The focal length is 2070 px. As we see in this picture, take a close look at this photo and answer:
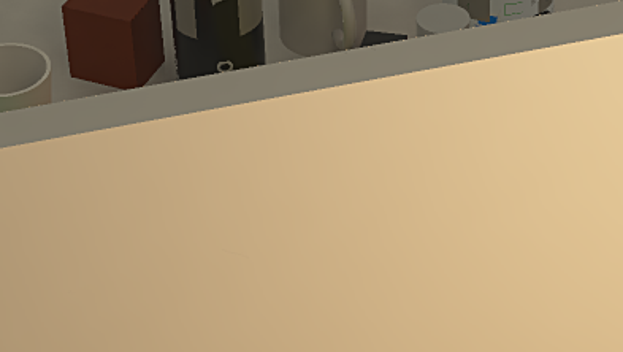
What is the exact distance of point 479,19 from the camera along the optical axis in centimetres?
159.3

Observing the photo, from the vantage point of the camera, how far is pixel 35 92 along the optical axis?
4.838 feet

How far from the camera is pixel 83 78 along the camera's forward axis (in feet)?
5.39

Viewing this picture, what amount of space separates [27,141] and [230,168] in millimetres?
73

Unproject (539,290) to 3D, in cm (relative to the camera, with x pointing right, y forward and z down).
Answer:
(8.9, 80.2, 4.5)

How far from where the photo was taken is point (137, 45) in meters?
1.60

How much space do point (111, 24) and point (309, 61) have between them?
882mm

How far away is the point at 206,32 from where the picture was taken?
5.081 ft

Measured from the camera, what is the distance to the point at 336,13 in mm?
1632

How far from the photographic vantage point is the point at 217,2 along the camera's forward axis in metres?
1.53

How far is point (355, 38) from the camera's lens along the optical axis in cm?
165.8

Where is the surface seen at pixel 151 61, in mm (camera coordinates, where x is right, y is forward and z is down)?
(-126, 1636, -90)
